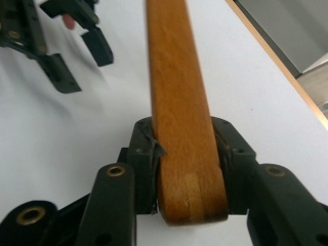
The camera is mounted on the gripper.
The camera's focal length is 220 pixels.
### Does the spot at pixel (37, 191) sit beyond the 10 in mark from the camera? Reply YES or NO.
NO

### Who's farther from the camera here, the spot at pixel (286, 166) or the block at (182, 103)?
The spot at pixel (286, 166)

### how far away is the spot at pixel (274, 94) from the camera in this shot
Around 37.4 cm

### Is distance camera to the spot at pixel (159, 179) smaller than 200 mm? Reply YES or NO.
YES

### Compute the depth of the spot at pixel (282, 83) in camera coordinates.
Around 39.7 cm

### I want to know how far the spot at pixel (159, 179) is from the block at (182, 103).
Around 3.2 cm

